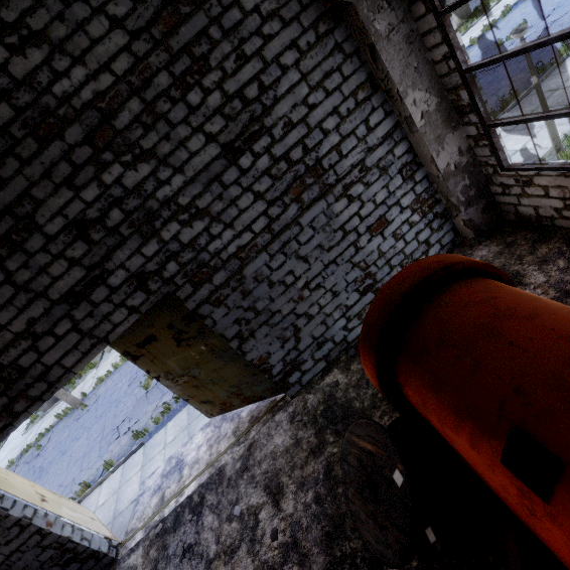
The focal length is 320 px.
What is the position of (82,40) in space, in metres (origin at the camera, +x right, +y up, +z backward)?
(-2.95, 3.55, -4.42)

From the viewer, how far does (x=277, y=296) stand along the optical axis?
671 cm

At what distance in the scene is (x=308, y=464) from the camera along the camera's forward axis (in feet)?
20.7

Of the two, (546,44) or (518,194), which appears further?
(518,194)

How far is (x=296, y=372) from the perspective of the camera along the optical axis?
747 centimetres

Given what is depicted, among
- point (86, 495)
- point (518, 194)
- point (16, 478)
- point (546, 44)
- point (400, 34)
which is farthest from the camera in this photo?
point (86, 495)

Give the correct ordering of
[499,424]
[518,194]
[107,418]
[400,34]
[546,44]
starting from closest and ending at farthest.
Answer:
1. [499,424]
2. [546,44]
3. [400,34]
4. [518,194]
5. [107,418]

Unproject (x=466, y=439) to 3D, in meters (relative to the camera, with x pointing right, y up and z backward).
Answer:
(1.83, -1.56, -3.41)

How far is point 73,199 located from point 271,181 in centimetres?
334

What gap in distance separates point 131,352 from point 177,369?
1173mm

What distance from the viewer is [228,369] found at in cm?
767

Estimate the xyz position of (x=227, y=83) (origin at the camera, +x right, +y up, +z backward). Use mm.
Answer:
(-964, 3341, -5159)

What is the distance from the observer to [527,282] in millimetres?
6023

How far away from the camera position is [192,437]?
9761 millimetres

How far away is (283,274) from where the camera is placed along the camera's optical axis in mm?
6586

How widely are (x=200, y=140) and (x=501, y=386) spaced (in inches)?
208

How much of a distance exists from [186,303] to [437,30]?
20.8 ft

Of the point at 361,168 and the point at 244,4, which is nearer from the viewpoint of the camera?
the point at 244,4

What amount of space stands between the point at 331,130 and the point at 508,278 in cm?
381

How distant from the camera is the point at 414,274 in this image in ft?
14.6

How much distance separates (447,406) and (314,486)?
3.49 metres

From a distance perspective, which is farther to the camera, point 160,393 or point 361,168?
point 160,393

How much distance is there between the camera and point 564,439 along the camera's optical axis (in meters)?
2.58
